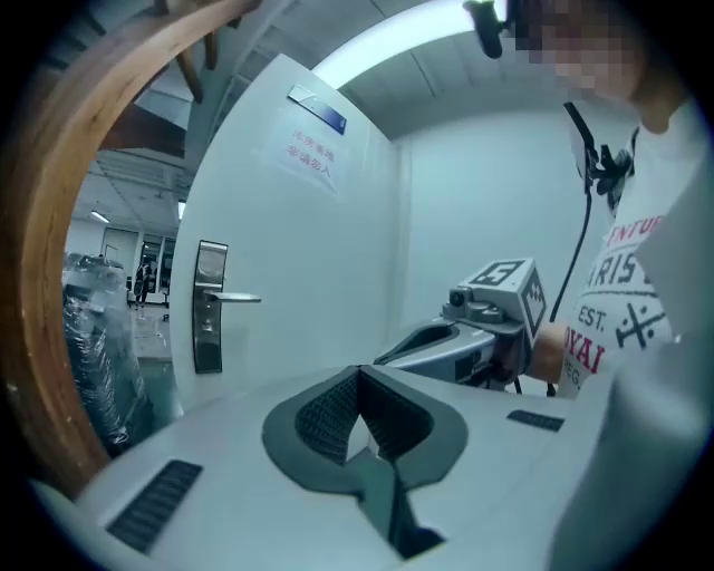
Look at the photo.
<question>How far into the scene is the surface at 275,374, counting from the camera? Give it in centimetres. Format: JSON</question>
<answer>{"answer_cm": 47.4}</answer>
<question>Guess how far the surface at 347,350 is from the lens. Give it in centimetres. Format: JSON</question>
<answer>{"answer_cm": 70.4}</answer>
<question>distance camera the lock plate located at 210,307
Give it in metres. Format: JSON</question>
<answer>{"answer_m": 0.339}</answer>
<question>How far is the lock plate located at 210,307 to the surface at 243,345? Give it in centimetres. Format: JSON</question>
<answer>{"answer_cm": 14.1}</answer>
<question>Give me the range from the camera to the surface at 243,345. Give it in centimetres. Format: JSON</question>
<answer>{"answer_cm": 40.7}</answer>
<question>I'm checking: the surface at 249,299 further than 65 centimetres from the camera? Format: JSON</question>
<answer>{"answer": false}</answer>
